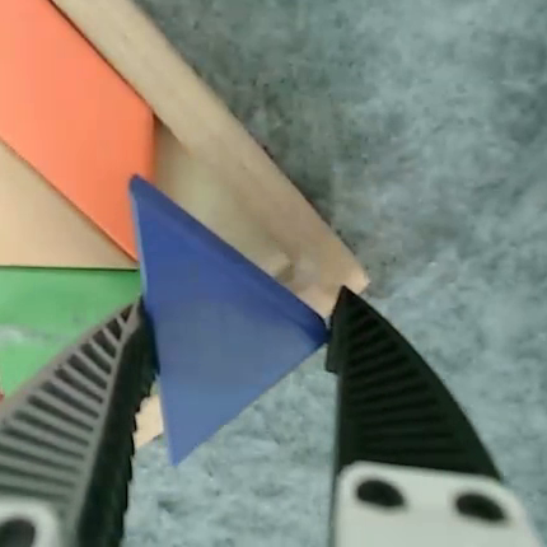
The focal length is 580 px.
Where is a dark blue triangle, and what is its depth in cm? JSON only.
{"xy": [234, 331], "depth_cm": 11.1}
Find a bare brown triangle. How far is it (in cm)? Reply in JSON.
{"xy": [28, 225], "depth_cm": 11.1}
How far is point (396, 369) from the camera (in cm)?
9.7
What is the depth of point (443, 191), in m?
0.108
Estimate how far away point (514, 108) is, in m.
0.099
